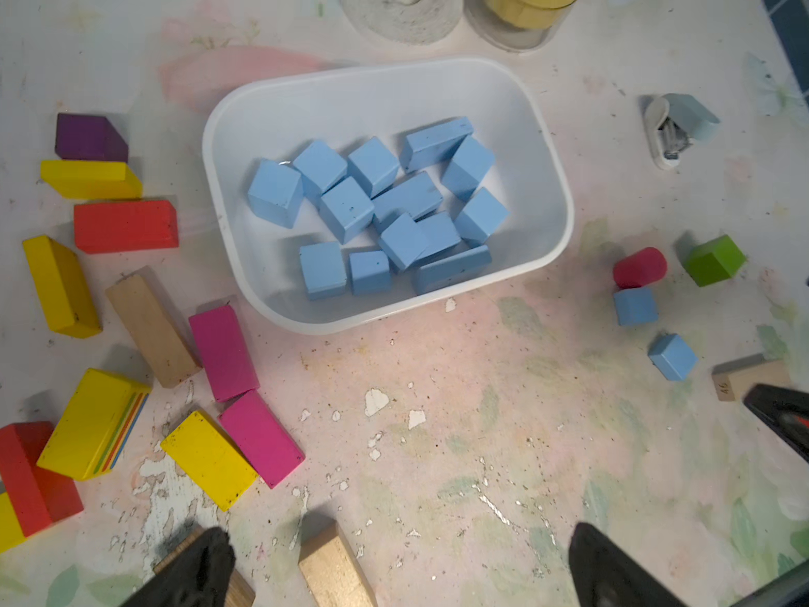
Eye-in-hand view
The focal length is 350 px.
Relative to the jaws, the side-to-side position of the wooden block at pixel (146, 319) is 6.9 inches left.
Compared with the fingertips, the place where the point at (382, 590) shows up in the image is lower.
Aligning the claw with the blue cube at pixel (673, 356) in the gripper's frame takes 10.2 inches right and 3.1 inches down.
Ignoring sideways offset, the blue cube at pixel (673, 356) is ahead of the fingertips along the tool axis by 8.6 inches.
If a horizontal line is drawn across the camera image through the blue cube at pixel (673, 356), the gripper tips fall below it.
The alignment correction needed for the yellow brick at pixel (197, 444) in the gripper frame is 5.3 inches left and 3.1 inches down.
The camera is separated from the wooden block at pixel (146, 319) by 9.6 inches.
